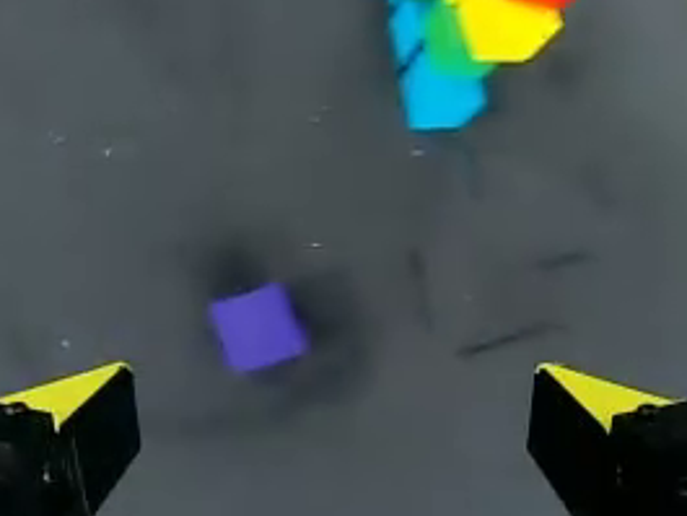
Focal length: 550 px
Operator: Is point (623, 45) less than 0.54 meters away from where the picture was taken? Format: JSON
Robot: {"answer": true}
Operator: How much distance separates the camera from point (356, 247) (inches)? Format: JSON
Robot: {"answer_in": 10.2}
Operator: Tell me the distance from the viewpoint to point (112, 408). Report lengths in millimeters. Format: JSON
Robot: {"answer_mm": 102}
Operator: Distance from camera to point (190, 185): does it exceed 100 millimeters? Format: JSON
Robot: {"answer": true}
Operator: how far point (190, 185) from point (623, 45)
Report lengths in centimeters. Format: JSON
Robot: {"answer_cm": 30.1}
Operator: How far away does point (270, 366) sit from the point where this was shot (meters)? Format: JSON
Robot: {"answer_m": 0.241}
